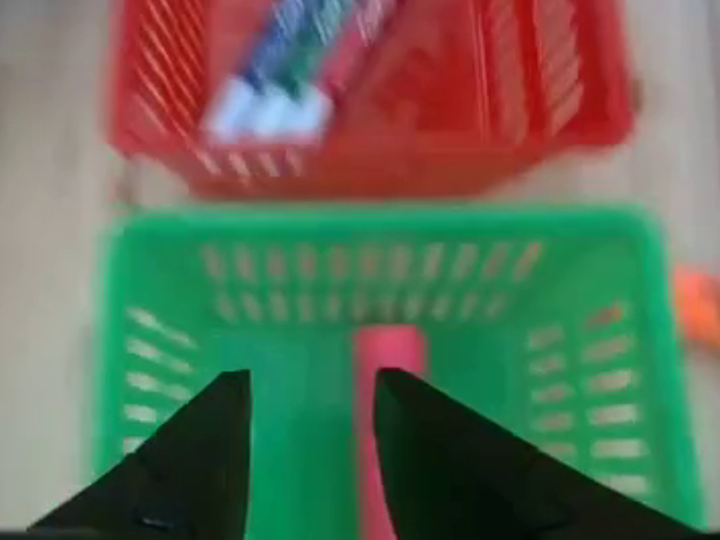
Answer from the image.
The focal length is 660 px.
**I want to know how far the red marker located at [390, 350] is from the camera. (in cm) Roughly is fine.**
Maybe 17 centimeters.

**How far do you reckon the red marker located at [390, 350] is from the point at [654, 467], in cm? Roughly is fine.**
Roughly 6 centimeters in a straight line.

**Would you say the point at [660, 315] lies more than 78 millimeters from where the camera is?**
yes

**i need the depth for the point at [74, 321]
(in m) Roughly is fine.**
It's roughly 0.18 meters from the lens.

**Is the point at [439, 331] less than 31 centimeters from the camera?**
yes

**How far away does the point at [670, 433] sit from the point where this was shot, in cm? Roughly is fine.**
It's roughly 13 centimeters from the lens.

